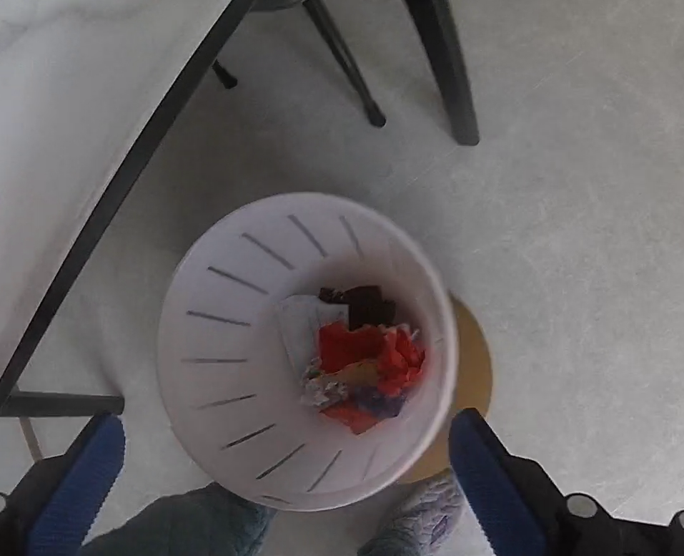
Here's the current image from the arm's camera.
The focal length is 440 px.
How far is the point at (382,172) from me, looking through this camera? Seen from the camera, the point at (382,172) lies at a depth of 35.2 inches.
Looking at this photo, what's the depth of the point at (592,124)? The range from the camera to the point at (592,124) is 30.5 inches.
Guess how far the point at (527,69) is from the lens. The point at (527,69) has a depth from the camera of 32.8 inches.
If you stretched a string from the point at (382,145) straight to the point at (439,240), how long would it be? A string stretched from the point at (382,145) to the point at (439,240) would measure 9.4 inches.
